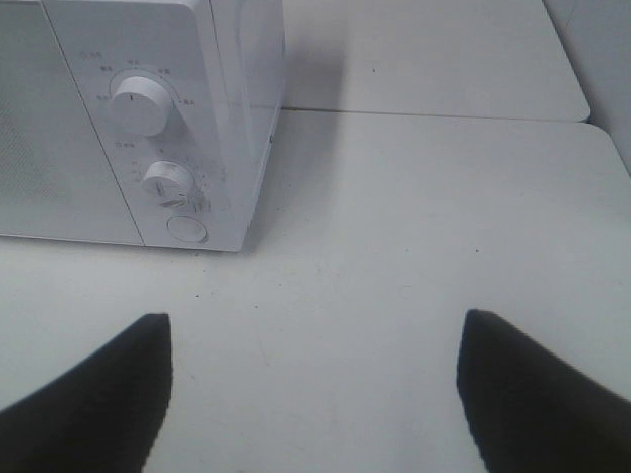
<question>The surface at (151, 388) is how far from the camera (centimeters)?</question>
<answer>Approximately 10.6 cm</answer>
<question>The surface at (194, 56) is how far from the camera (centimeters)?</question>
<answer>Approximately 31.4 cm</answer>
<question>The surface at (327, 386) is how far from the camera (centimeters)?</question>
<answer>Approximately 39.4 cm</answer>
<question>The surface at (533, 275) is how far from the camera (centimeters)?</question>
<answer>Approximately 46.0 cm</answer>
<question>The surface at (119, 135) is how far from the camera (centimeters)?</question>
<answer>Approximately 36.8 cm</answer>
